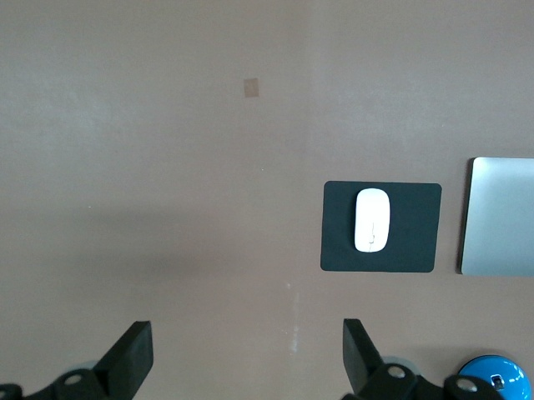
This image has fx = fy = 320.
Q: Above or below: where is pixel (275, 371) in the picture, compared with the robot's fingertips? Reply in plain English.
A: In the picture, pixel (275, 371) is below the robot's fingertips.
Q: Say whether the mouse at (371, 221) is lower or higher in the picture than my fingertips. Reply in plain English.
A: The mouse at (371, 221) is higher in the picture.
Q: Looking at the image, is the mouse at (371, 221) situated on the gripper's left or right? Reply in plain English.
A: Right for the mouse at (371, 221).
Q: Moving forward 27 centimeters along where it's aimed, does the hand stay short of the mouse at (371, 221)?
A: Yes.
